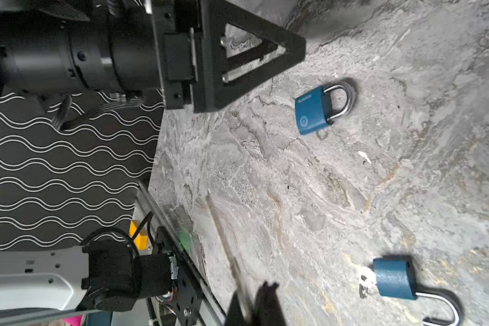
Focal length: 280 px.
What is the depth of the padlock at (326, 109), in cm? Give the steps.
True size ≈ 3.5 cm
Endpoints: (316, 87), (332, 123)
Apparent size = √((332 − 316)² + (123 − 87)²) = 39 px
Depth = focal length × true size / apparent size = 280 × 3.5 / 39 = 25.1 cm
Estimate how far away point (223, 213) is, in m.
0.40
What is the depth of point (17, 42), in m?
0.17
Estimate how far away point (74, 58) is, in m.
0.18
